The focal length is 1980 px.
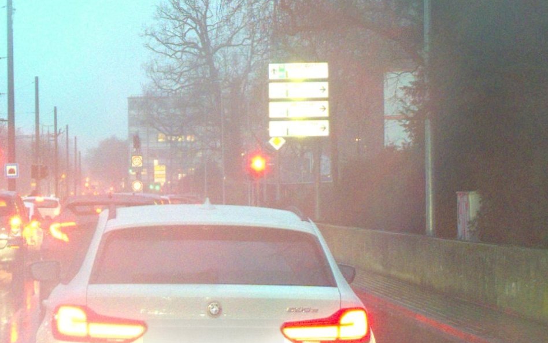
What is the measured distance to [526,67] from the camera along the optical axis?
1167 inches

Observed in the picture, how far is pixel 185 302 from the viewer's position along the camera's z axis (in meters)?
9.77

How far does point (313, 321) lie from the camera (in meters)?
9.82

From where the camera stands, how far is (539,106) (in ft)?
95.3

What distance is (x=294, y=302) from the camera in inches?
387

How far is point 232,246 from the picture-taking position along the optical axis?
32.4 ft

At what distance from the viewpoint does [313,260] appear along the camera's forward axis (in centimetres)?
986

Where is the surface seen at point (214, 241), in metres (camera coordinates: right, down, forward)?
(-0.30, 0.34, 9.81)

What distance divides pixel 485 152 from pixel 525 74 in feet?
9.07

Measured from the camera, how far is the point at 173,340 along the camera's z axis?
9.64 m

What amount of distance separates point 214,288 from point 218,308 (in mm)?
98

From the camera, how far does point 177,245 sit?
9833 millimetres

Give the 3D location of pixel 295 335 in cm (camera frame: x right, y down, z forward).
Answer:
(11, 81, 984)

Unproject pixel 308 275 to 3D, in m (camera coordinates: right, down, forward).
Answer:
(0.17, 0.51, 9.82)

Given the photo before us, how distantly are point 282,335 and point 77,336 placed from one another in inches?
39.8
